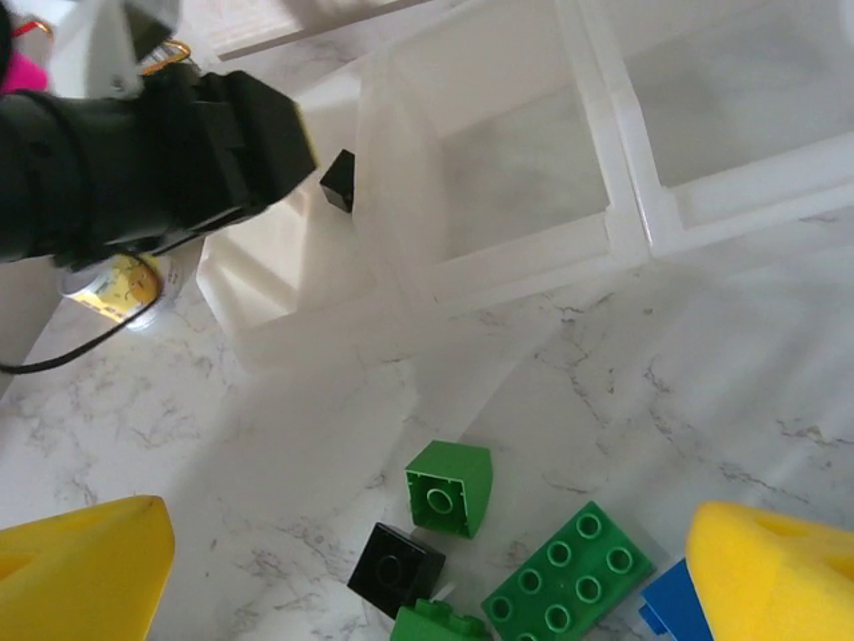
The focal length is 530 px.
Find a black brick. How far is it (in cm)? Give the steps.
Location: (396, 564)
Opposite edges: (360, 557), (432, 593)
Span in the image = √((432 - 360)² + (593 - 557)²) = 80 px
True span ≈ 3.6 cm
Distance = focal length · true span / span in the image = 530 · 3.6 / 80 = 23.9 cm
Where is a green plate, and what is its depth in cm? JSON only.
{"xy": [571, 581], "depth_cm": 20.2}
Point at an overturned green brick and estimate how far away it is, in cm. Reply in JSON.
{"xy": [450, 488], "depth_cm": 23.9}
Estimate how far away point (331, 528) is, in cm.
28.5
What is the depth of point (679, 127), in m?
0.295
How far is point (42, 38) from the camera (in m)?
0.580
